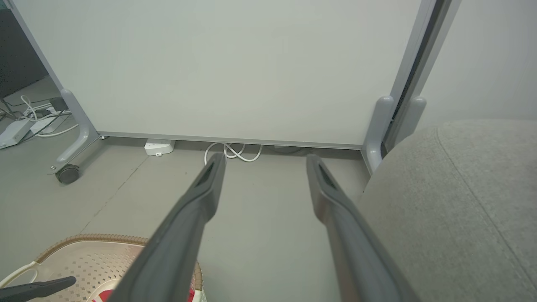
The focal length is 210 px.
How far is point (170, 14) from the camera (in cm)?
45.0
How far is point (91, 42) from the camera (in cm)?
51.4
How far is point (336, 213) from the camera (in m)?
0.072
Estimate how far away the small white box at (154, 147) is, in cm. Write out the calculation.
Physical size ≈ 9.7 cm
Endpoints: (144, 147), (173, 148)
Size in the image = √((173 − 144)² + (148 − 147)²) = 29 px
Distance = focal length × physical size ÷ size in the image = 210 × 9.7 ÷ 29 = 70.2 cm
